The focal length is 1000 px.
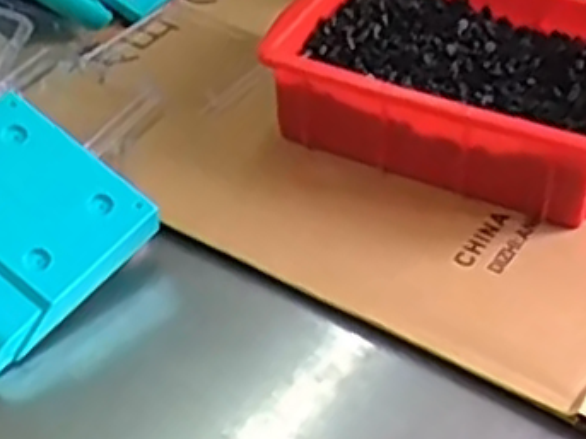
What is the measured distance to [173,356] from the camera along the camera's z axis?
48.7cm

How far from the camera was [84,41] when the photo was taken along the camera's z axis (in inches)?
26.19

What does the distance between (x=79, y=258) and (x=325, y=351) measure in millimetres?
126

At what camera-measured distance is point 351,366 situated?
469mm

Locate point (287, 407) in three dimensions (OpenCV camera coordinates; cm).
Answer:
(-0.2, 8.6, 45.4)

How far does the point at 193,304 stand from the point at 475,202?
0.525 feet

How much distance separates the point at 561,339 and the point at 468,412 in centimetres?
5.8

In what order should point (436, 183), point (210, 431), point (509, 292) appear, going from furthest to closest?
point (436, 183)
point (509, 292)
point (210, 431)

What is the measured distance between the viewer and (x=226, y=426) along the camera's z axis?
0.447 meters

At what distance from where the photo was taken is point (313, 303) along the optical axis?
19.68 inches

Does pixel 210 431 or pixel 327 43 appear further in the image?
pixel 327 43

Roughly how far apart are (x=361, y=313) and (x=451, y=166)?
102 millimetres

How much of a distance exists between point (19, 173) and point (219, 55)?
0.177 metres

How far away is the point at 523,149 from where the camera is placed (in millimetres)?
499

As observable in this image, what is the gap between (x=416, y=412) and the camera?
0.455 metres

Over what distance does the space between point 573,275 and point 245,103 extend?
21.6cm

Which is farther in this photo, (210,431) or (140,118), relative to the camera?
(140,118)

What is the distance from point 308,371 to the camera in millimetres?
470

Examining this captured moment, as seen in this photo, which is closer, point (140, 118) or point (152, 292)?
point (152, 292)

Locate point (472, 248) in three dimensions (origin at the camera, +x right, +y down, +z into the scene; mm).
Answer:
(93, 15, 514)

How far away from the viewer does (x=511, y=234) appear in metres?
0.519

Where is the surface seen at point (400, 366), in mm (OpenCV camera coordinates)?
(51, 70, 469)

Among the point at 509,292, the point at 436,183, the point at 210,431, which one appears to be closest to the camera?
the point at 210,431
